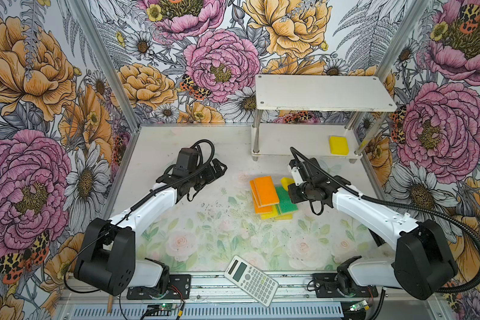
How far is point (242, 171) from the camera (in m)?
1.057
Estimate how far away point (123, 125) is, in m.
1.169
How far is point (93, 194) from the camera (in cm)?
91.4
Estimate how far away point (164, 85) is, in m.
1.104
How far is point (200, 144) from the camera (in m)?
0.792
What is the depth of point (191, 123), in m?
1.288
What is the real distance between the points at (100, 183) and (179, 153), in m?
0.508
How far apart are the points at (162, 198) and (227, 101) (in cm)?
71.7
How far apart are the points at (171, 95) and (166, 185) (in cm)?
67.4
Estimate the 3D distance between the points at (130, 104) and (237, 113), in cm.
55.8
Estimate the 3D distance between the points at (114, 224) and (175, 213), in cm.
47.6
